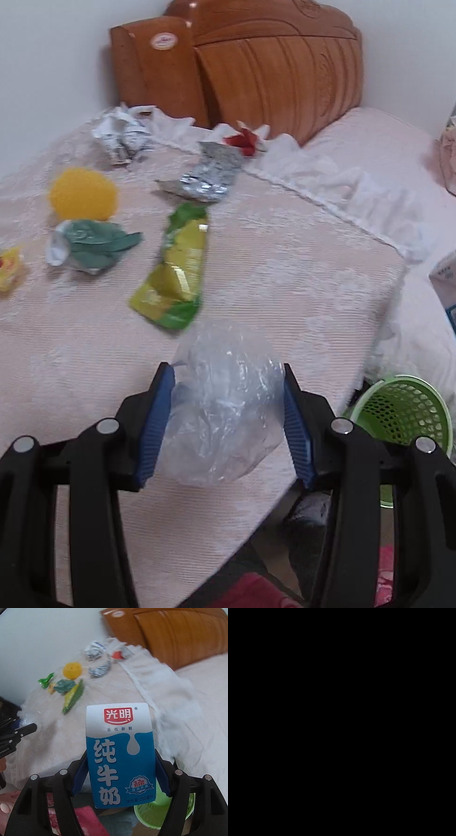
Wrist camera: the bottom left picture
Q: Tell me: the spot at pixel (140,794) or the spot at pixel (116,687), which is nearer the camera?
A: The spot at pixel (140,794).
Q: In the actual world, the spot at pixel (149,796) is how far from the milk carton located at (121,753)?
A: 5.1 cm.
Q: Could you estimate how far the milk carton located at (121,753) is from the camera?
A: 9.1 cm.
